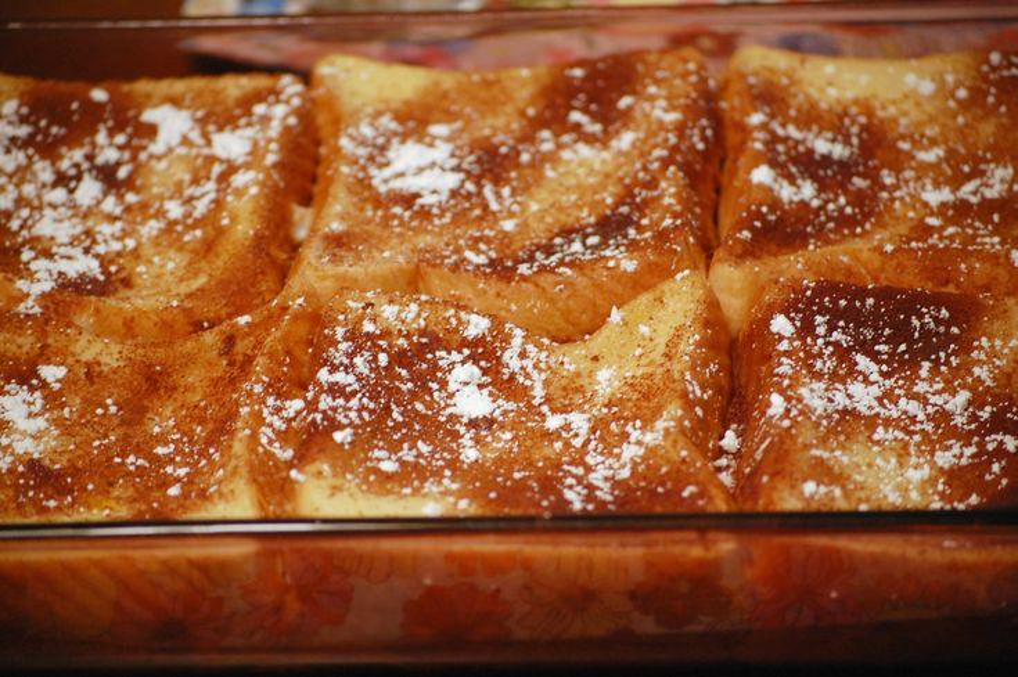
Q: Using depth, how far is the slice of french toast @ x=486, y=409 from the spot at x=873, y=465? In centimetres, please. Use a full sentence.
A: The 3D distance between the slice of french toast @ x=486, y=409 and the spot at x=873, y=465 comes to 8.7cm.
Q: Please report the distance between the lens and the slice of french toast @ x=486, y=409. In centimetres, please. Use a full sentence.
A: Measured from the camera, the slice of french toast @ x=486, y=409 is 35.3cm away.
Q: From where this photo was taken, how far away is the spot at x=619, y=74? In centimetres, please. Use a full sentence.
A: Measured from the camera, the spot at x=619, y=74 is 43.9cm away.
